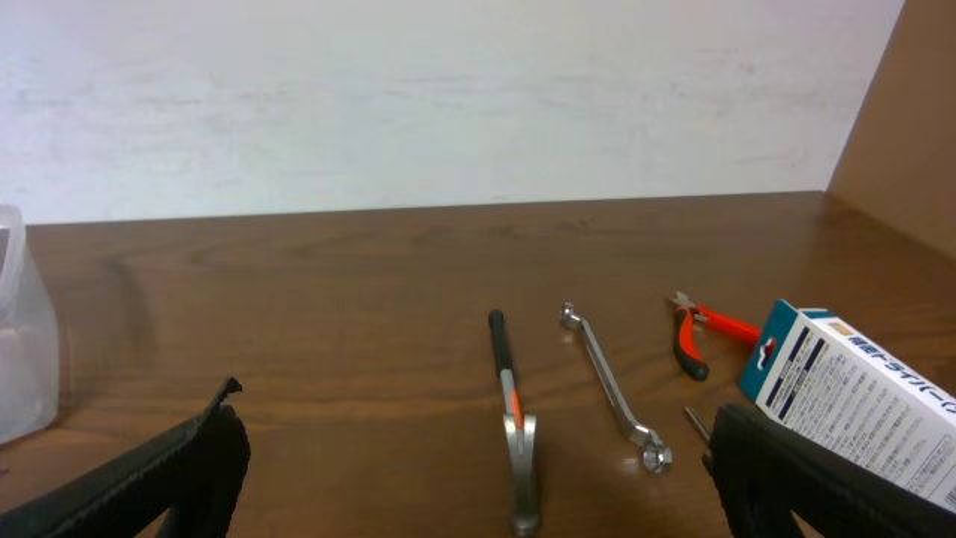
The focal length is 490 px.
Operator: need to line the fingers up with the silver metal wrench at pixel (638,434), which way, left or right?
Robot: Right.
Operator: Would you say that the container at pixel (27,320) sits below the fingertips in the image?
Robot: No.
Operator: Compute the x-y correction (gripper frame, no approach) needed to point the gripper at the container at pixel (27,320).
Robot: Left: 0.302 metres, down: 0.096 metres.
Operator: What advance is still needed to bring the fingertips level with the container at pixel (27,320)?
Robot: 0.205 metres.
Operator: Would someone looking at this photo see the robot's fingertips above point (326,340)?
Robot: No.
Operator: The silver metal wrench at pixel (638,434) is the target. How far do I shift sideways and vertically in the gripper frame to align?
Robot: Right: 0.101 metres, down: 0.148 metres.
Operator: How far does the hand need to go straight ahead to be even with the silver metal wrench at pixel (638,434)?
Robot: 0.159 metres.
